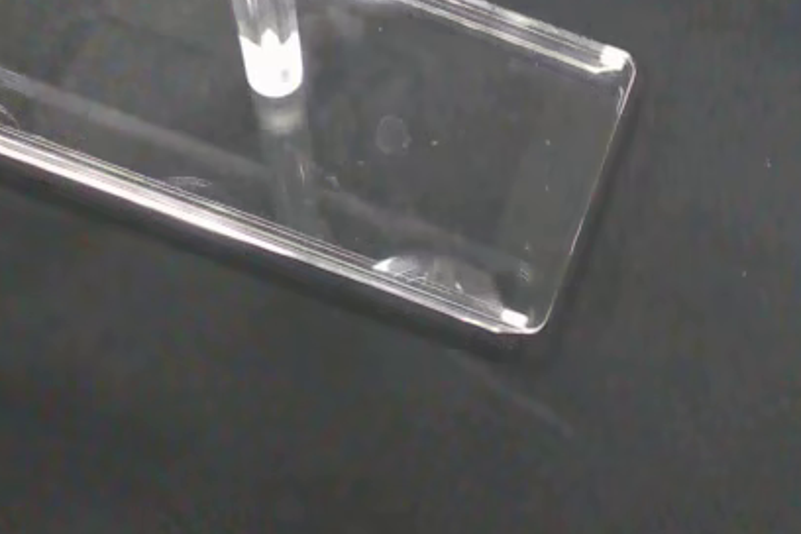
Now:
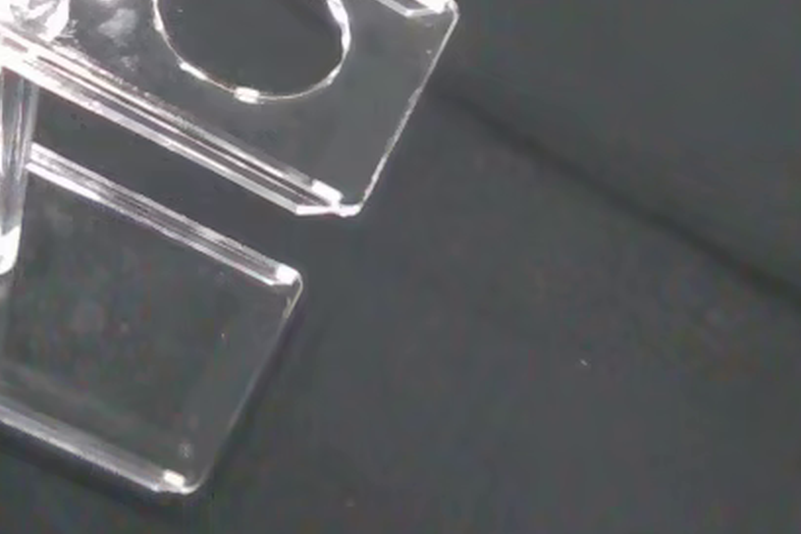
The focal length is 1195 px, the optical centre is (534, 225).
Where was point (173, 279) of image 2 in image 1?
[483, 79]
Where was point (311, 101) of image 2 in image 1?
out of view
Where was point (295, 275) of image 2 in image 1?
[625, 58]
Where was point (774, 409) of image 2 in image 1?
out of view
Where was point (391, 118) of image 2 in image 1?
out of view
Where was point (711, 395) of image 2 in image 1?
out of view
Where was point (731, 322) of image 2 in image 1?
out of view
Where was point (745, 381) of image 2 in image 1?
out of view
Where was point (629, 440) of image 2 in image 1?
out of view
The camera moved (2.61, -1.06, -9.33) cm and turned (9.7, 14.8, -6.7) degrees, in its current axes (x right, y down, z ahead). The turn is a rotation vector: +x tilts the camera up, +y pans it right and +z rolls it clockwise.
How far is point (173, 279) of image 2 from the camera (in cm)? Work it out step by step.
Same point in image 1: (483, 79)
Lens distortion: small
With the camera's turn undone = (483, 79) rotated by (-9.7, -14.8, 6.7) degrees = (171, 257)
Shift in y = 257 - 279 = -22 px
Pixels from centre = 257 - 225 = 32 px
Depth = (focal length · move down - pixels from centre · move ahead) / shift = (1195 · (-1.06) - 32 · (-9.33)) / (-22) = (-1266.7 - (-298.56)) / (-22) = -968.14 / (-22) = 44.0 cm
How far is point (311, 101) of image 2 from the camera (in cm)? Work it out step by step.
Same point in image 1: out of view, so can't triangulate
Depth by eye ≈ 28.5 cm
